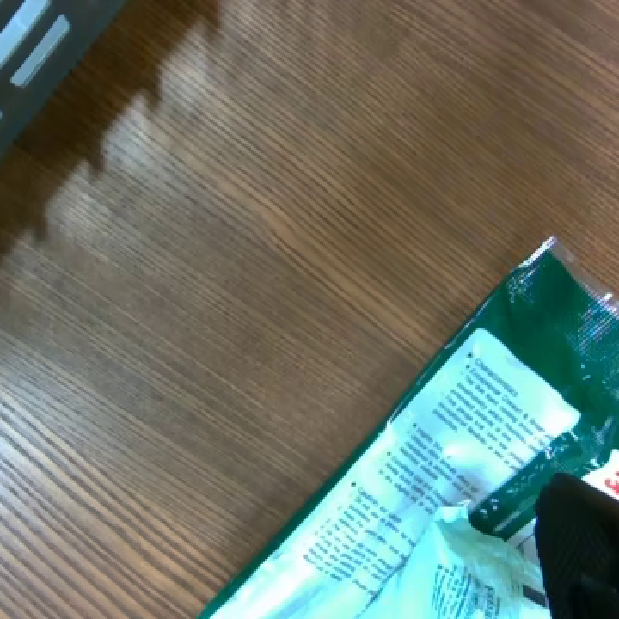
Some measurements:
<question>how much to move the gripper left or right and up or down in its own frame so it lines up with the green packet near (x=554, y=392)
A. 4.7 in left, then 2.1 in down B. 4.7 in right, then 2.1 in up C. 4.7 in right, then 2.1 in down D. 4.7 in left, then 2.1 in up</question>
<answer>C.</answer>
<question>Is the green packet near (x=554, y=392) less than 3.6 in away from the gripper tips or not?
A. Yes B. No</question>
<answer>B.</answer>
